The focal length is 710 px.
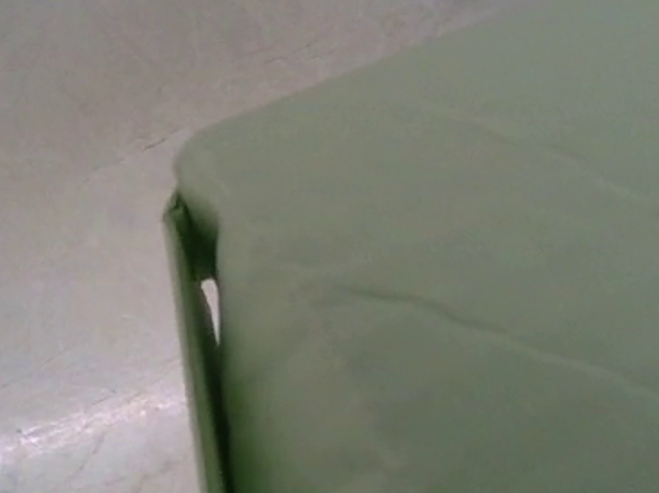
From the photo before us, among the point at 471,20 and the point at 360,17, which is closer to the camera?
the point at 360,17

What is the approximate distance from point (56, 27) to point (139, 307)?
103 mm

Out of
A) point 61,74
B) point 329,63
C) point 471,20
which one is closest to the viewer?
point 61,74

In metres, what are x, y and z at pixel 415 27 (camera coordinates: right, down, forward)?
(0.033, -0.086, 0.284)

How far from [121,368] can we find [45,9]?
0.131 m

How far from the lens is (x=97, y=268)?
9.76 inches

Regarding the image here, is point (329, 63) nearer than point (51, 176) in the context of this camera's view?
No

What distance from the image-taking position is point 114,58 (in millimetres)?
232

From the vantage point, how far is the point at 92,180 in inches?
9.39

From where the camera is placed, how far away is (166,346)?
0.269 m

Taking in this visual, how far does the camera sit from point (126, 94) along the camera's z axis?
0.237 meters

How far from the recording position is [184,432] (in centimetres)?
28.3

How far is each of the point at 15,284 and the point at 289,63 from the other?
0.417ft

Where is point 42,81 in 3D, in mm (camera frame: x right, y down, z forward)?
(-93, -54, 222)

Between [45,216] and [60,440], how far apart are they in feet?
0.289

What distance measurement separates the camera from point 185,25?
9.47 inches

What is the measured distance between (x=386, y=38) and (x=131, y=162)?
110 millimetres

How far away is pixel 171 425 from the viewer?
0.279 metres

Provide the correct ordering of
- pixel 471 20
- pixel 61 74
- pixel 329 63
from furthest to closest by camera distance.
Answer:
pixel 471 20 → pixel 329 63 → pixel 61 74

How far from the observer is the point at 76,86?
228 millimetres

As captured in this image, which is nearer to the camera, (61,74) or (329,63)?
(61,74)

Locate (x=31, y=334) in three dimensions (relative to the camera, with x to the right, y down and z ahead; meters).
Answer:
(-0.107, 0.031, 0.242)

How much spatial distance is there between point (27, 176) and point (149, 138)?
1.72 inches
